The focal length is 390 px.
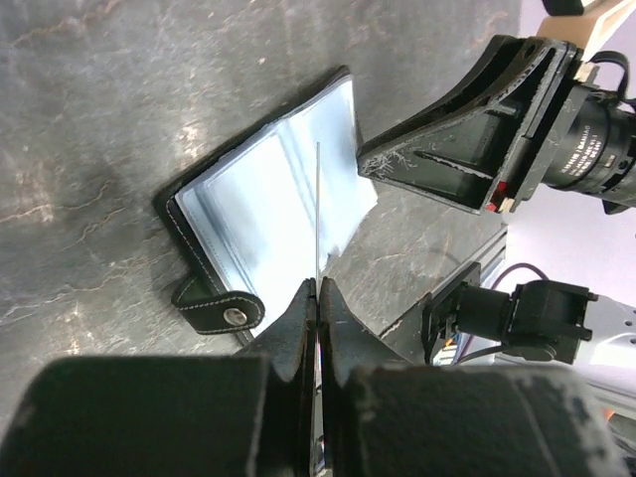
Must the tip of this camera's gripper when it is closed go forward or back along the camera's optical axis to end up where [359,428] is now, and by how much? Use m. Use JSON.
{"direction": "back", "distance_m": 0.116}

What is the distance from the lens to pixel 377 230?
1.068 feet

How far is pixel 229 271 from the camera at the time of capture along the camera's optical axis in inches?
7.50

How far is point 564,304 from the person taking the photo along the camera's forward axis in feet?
1.392

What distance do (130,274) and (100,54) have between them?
0.084 metres

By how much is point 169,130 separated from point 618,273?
2.546ft

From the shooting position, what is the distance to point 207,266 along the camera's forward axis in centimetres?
18.3

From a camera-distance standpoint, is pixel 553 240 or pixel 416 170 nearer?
pixel 416 170

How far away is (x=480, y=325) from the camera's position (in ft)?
1.548

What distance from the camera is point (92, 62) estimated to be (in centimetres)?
13.7

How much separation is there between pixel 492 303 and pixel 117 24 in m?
0.460

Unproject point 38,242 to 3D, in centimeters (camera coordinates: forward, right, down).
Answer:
(13.1, -9.7, 0.1)

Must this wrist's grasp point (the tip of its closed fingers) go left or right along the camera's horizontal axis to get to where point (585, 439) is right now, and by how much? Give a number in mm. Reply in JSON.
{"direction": "right", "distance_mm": 22}

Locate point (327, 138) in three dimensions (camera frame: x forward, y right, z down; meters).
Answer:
(0.233, 0.002, -0.060)

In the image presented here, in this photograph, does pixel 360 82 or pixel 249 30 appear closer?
pixel 249 30

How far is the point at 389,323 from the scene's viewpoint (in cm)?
37.1

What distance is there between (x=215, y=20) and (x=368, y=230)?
186 mm

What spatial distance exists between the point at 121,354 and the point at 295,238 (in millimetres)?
104

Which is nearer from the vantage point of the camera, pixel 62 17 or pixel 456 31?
pixel 62 17

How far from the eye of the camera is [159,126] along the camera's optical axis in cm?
16.0

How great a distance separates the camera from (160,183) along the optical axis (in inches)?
6.46

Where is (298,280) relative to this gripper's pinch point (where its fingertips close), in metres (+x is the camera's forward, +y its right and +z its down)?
(0.082, -0.013, 0.005)

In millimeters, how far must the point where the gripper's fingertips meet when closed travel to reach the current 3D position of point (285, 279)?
75

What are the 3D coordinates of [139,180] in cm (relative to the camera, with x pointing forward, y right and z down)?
(15.7, -7.5, -2.4)

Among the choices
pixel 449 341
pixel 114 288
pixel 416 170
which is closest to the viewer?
pixel 114 288

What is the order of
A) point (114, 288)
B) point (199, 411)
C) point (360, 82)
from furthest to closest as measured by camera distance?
1. point (360, 82)
2. point (114, 288)
3. point (199, 411)

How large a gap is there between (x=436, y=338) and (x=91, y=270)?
0.386m
